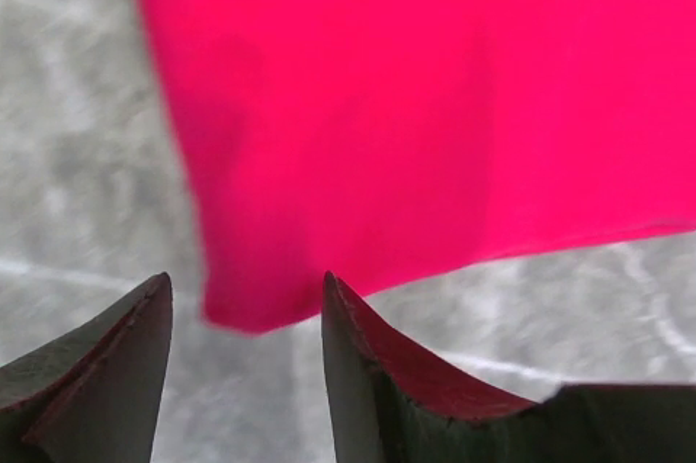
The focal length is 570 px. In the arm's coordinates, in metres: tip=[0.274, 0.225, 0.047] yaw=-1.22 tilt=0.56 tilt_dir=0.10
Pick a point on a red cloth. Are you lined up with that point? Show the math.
Red cloth: pixel (429, 74)
Where the gripper would land: (231, 241)
Offset right in the picture ~ 0.061 m
Offset up in the picture ~ 0.051 m
Picture right, in the arm's axes = (cos(yaw), sin(yaw)) = (cos(-1.22), sin(-1.22)) = (0.344, -0.939)
Picture up, in the arm's axes = (-sin(yaw), cos(yaw)) = (0.939, 0.344)
Move = offset right * picture right + offset up * picture up = 0.061 * (0.344, -0.939) + 0.051 * (0.939, 0.344) = (0.069, -0.040) m
New position = tip + move = (0.274, 0.225) + (0.069, -0.040) = (0.343, 0.185) m
Distance to move = sqrt(0.069**2 + (-0.040)**2) = 0.080 m
Lined up (within 0.02 m)? 0.080 >= 0.02, so no
